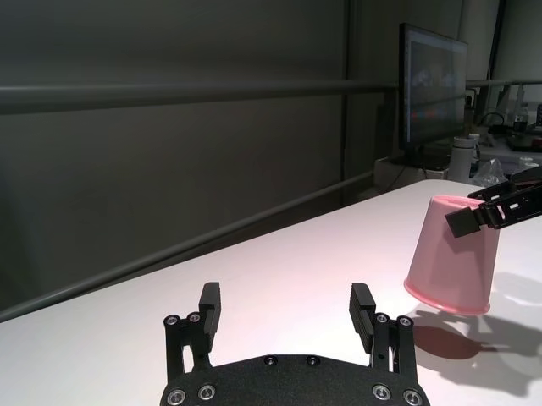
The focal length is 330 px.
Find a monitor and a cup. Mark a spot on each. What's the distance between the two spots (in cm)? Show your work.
Monitor: at (432, 58), depth ≈ 110.3 cm
Cup: at (450, 274), depth ≈ 25.4 cm
Offset in the image plane ≈ 67.6 cm
Depth offset = 110.3 − 25.4 = 84.9 cm
Distance = √(offset in the image plane² + depth offset²) = √(67.6² + 84.9²) = 108.5 cm
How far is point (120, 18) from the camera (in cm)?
75.9
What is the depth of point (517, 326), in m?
0.32
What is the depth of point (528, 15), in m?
2.68
